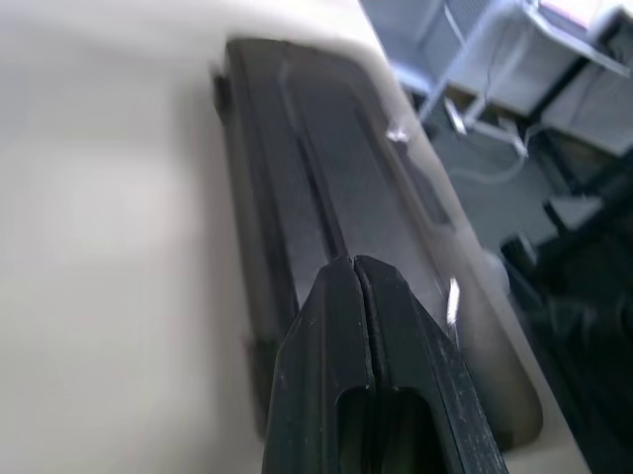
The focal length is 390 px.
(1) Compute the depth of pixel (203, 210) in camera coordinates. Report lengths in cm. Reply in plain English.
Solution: From the lens, pixel (203, 210) is about 15.3 centimeters away.
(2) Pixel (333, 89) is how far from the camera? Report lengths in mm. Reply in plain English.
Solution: From where the picture was taken, pixel (333, 89) is about 199 millimeters away.
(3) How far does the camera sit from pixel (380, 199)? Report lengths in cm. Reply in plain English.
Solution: Along the camera's viewing axis, pixel (380, 199) is 15.9 centimeters out.
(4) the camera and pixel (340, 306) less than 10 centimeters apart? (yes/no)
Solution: Yes
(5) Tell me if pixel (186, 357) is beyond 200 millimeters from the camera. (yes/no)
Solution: No
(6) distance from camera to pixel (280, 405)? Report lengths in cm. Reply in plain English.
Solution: The estimated depth of pixel (280, 405) from the camera is 5.7 centimeters.
